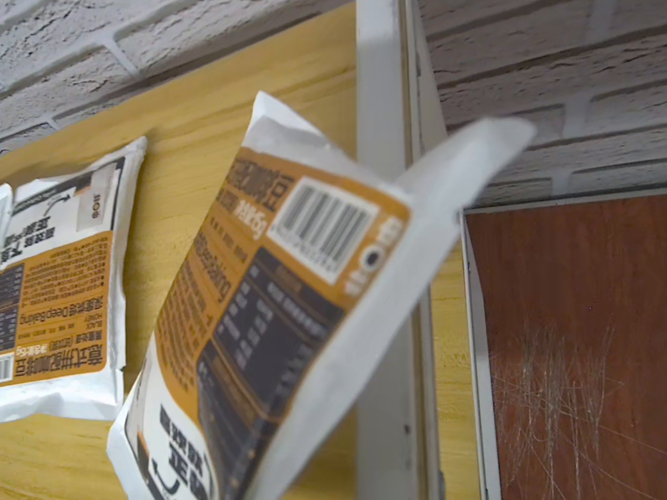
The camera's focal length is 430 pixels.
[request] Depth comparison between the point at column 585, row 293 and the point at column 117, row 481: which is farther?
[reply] That's the point at column 585, row 293.
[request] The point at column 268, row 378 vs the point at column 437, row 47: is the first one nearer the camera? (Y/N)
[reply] Y
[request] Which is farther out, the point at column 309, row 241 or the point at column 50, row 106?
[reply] The point at column 50, row 106 is farther.
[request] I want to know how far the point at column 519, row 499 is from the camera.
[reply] Maybe 39.0 cm.
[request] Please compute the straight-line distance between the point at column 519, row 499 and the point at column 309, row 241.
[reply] Around 38.7 cm.
